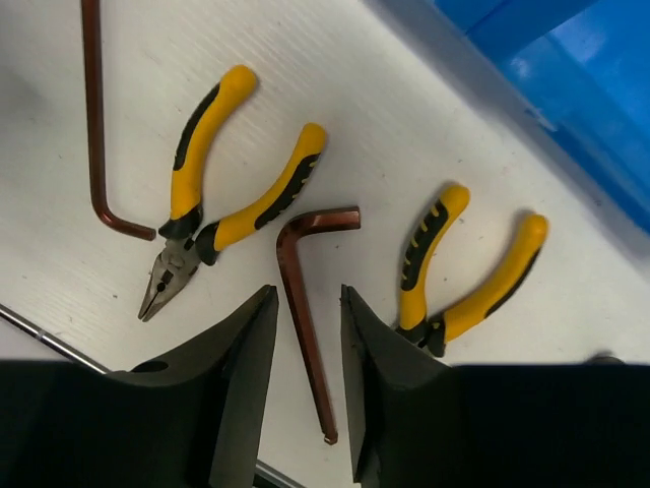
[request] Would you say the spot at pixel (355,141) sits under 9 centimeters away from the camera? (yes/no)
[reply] No.
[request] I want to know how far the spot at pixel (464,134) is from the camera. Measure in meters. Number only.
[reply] 0.174
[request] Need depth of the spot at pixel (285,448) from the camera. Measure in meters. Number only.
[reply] 0.305
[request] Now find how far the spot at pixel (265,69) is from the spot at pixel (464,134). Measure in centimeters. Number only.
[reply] 9.1
